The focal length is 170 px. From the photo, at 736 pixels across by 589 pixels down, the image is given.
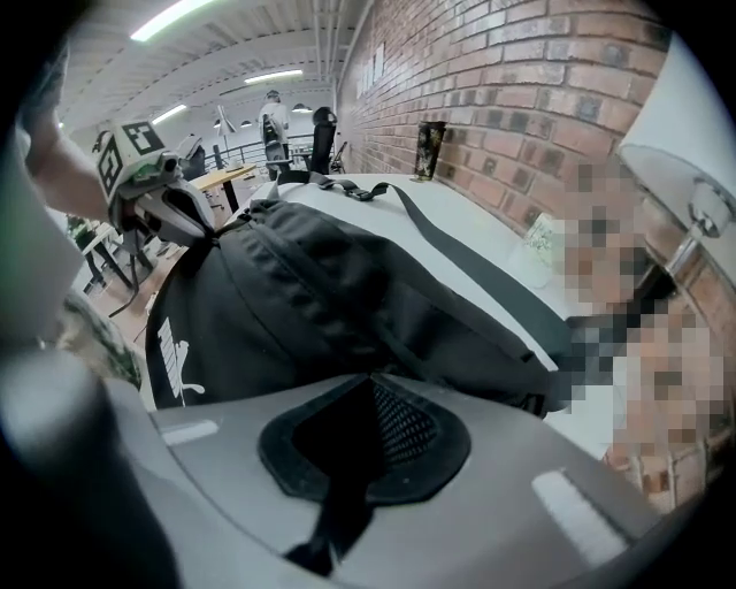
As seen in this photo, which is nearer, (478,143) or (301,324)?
(301,324)

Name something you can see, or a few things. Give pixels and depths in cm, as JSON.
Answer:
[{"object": "bag", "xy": [322, 298], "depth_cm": 10.7}]

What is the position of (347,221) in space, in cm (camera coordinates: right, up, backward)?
(-3.8, 11.2, -27.5)

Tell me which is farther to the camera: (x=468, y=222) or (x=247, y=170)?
(x=247, y=170)

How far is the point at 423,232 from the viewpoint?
0.826 feet

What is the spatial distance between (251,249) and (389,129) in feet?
4.07

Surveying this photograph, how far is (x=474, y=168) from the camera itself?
37.7 cm

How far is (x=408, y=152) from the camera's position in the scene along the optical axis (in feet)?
2.33

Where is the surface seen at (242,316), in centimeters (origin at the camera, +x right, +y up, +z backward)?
(-8.1, -1.8, -9.4)

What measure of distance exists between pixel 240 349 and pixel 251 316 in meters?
0.02

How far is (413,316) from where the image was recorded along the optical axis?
0.377ft

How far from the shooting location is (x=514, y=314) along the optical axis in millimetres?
155

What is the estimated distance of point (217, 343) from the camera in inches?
3.31

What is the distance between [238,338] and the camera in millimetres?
87

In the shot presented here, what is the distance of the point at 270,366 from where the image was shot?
84 millimetres

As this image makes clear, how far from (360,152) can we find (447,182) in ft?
5.79

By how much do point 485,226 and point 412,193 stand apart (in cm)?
20.1
